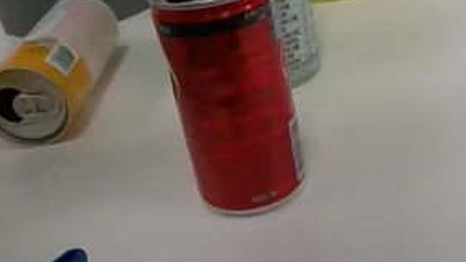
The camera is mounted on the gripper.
After a horizontal flip of the picture, would the slim cream-and-orange can near (x=50, y=71) sit further to the left or right than the short red silver-topped metal can near (x=231, y=89)? -> right
Starting at the short red silver-topped metal can near (x=231, y=89) and applying the offset to the slim cream-and-orange can near (x=50, y=71) twice, on which side of the slim cream-and-orange can near (x=50, y=71) do you land, left or right? -> left
